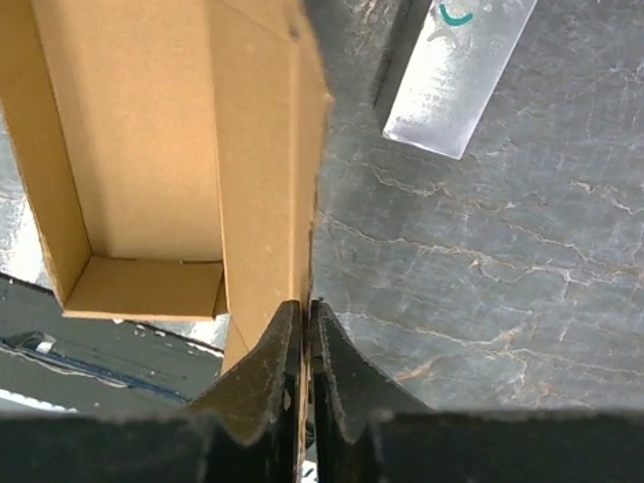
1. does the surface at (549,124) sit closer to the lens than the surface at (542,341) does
Yep.
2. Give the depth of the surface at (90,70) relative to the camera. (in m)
0.269 m.
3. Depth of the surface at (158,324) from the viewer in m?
0.383 m.
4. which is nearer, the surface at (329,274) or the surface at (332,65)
The surface at (332,65).
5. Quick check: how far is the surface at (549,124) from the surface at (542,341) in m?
0.173 m.
